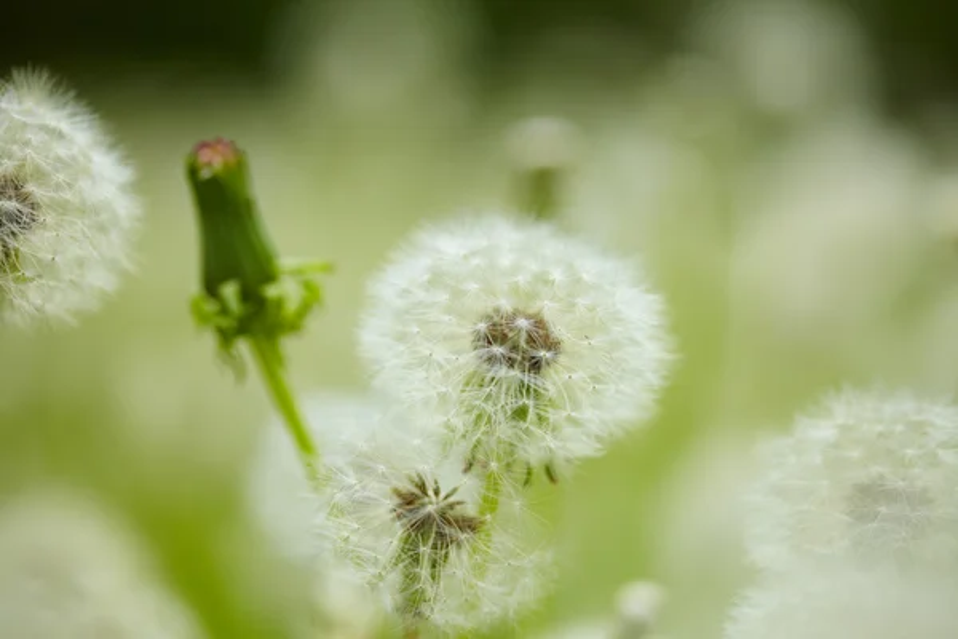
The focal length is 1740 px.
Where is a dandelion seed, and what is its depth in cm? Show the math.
Pixel: (516, 341)
Opposite edges: (372, 299), (663, 379)
Apparent span = sqrt((663 - 372)^2 + (379 - 299)^2) = 302 px
Real span: about 4.4 cm
Depth = focal length * real span / apparent span = 1740 * 4.4 / 302 = 25.4 cm
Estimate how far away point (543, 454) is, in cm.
23.9
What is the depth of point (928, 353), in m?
0.332
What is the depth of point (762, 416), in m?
0.335
